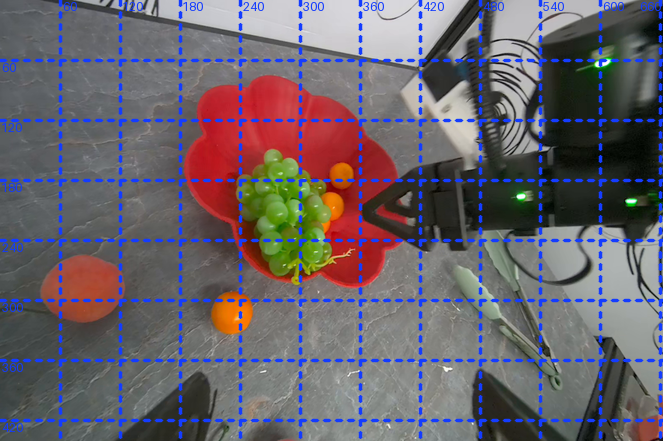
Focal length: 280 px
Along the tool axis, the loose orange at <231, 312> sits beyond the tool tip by 11.3 cm.
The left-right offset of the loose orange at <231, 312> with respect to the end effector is 8.7 cm left.
